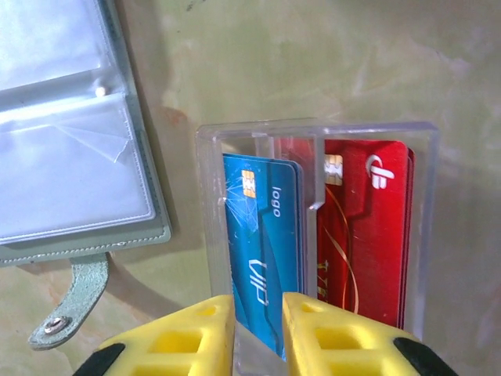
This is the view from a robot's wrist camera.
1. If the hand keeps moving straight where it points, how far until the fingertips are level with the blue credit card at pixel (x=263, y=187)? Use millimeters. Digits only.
38
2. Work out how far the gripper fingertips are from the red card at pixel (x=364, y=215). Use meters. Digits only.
0.046
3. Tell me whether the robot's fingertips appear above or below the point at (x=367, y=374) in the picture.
Above.
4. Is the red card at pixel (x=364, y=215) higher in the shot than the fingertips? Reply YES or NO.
YES.
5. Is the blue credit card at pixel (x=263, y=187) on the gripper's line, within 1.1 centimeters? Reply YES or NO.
NO.
